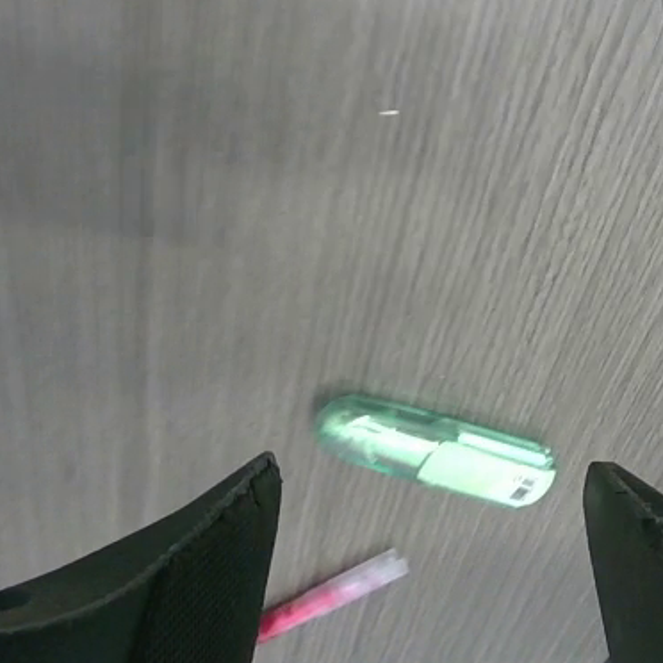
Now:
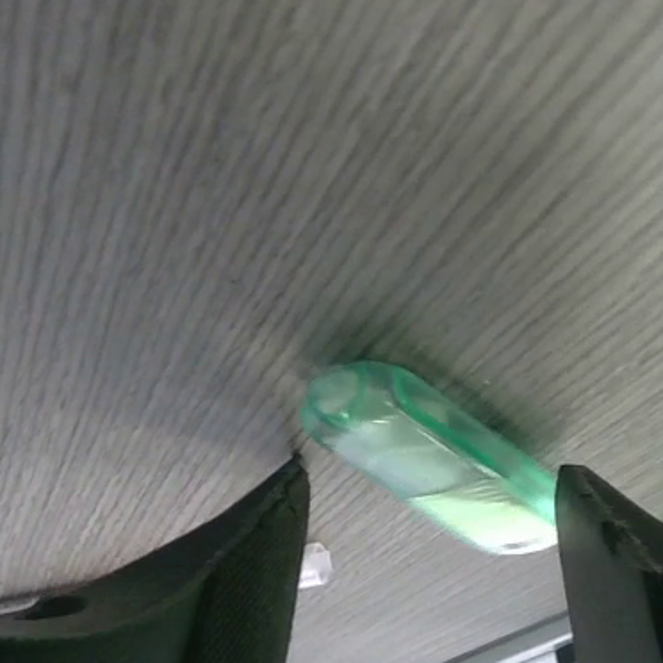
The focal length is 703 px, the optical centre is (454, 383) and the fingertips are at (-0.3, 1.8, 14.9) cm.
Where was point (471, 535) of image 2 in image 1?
[484, 494]
